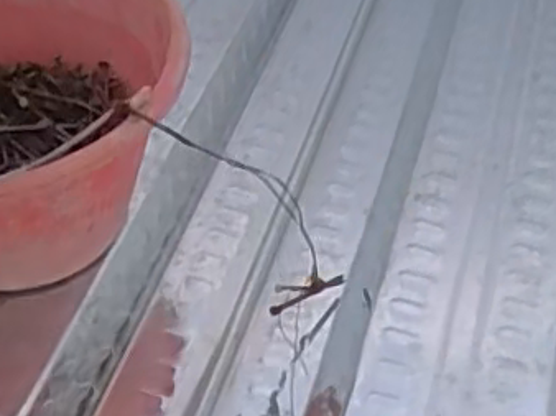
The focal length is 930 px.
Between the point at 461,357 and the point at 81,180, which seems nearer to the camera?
the point at 81,180

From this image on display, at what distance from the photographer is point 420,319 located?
65.4 centimetres

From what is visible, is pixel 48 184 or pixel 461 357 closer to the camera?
pixel 48 184

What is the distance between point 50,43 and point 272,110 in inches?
9.47

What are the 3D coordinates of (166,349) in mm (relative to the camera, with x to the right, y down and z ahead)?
(-82, 105, 690)

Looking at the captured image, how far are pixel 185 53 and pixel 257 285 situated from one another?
0.718 feet

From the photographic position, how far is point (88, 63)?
692 mm

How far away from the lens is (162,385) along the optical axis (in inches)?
26.59

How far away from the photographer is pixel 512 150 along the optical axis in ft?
2.522

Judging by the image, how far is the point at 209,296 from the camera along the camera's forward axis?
72.5cm

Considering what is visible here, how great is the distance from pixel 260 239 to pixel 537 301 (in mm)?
220

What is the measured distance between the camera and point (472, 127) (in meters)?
0.792

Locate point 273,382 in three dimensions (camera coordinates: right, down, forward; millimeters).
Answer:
(-3, 125, 673)

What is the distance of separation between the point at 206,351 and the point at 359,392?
0.432 feet

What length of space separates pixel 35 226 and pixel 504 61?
0.488 m

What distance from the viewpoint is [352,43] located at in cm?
96.3

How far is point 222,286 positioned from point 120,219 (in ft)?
0.357

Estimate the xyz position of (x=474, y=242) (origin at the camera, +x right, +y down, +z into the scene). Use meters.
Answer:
(0.148, 0.026, 0.704)

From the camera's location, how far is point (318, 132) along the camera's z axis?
0.853m

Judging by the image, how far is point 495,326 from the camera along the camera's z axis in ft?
2.155
